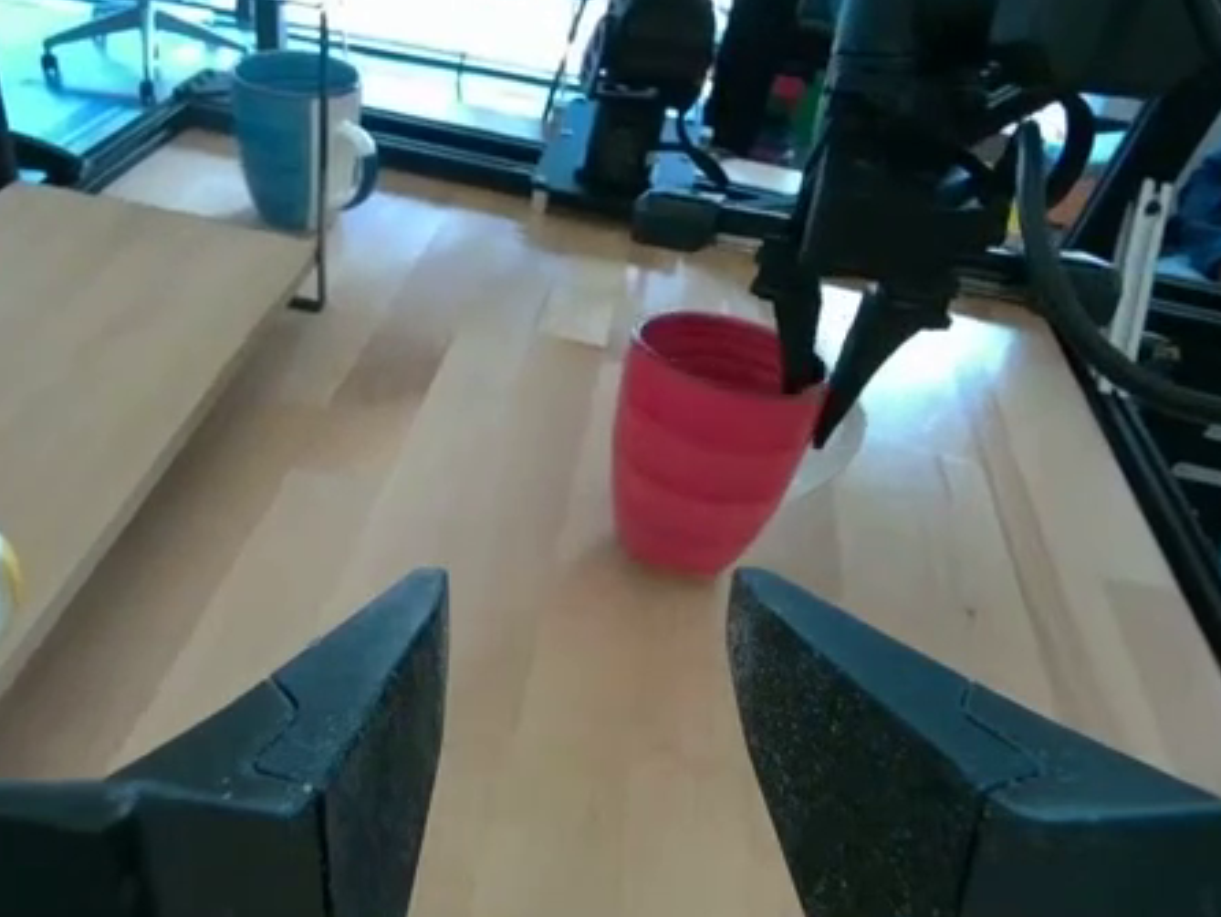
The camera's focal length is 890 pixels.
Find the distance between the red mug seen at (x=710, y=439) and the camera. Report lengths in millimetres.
roughly 373 millimetres
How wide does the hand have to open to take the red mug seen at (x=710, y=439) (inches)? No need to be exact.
roughly 3 inches
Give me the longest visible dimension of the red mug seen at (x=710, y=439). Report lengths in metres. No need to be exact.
roughly 0.12 metres
